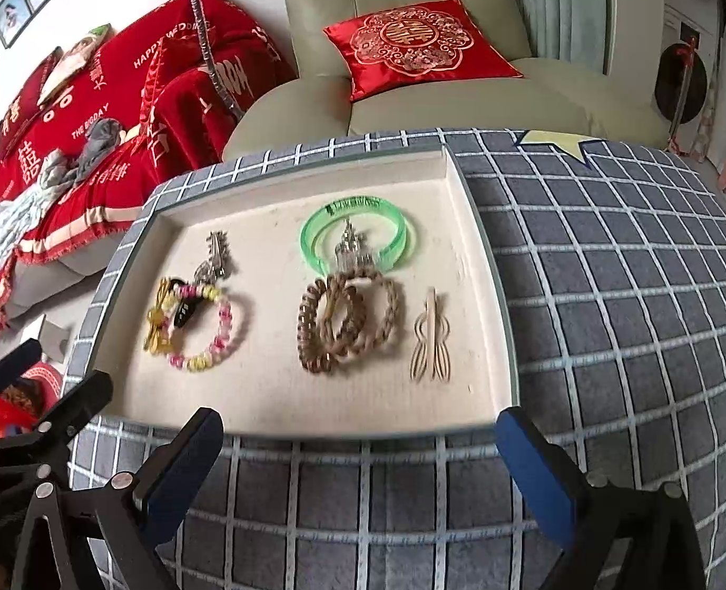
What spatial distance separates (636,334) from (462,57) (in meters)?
0.736

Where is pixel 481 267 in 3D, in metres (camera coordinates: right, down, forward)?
(0.070, -0.017, 0.183)

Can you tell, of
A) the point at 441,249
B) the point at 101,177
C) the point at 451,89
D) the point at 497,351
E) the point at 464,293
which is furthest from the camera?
the point at 101,177

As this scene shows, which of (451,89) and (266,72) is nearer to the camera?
(451,89)

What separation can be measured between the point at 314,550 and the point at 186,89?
893 mm

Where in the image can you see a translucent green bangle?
(359, 236)

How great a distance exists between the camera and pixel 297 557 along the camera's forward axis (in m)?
0.127

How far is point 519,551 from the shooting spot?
109 millimetres

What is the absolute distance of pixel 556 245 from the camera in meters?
0.206

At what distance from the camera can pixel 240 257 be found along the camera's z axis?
9.94 inches

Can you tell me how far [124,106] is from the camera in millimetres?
977

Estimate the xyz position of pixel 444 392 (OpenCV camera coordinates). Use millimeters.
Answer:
(44, 52, 165)

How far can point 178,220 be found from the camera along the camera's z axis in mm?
294

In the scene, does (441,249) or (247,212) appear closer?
(441,249)

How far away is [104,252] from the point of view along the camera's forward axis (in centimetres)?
94.6

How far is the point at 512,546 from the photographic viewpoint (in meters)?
0.112

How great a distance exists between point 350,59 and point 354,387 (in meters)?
0.828

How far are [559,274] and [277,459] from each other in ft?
0.701
